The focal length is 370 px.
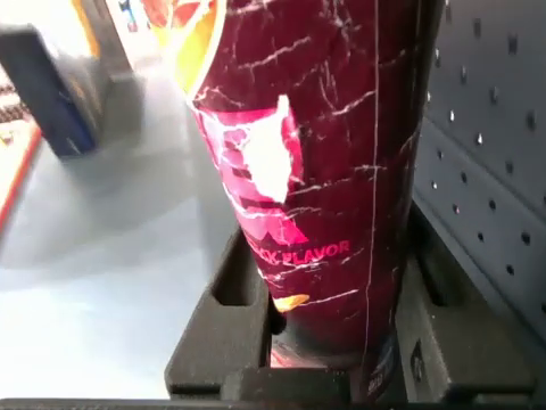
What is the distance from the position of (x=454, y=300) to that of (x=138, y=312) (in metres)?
0.21

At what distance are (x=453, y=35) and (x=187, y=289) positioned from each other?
22.8cm

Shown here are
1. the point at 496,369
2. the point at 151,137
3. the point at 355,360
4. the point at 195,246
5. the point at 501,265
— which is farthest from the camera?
the point at 151,137

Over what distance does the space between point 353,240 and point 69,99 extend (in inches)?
12.44

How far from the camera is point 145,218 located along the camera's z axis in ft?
1.03

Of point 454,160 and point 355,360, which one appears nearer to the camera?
point 355,360

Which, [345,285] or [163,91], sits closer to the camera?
[345,285]

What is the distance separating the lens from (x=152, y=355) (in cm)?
21.8

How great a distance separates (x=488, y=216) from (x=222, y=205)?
20.2 centimetres

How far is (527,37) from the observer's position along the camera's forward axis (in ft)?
0.53

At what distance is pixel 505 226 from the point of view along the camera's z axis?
7.54 inches

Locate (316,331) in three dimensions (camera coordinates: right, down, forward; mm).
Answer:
(11, 31, 89)

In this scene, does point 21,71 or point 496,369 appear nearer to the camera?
point 496,369

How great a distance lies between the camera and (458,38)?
20.4cm

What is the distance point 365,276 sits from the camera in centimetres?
7.7

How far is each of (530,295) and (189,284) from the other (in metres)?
0.20

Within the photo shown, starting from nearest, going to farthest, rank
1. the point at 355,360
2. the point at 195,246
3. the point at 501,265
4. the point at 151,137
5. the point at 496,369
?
the point at 496,369 → the point at 355,360 → the point at 501,265 → the point at 195,246 → the point at 151,137

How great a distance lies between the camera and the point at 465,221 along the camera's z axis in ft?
0.74

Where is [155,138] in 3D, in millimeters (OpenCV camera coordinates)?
(-126, -72, 412)

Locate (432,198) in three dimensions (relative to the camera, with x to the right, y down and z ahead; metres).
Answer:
(0.114, -0.004, 0.257)

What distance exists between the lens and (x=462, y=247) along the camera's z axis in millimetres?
230

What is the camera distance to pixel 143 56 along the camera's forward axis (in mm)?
533

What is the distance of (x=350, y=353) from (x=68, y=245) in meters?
0.26
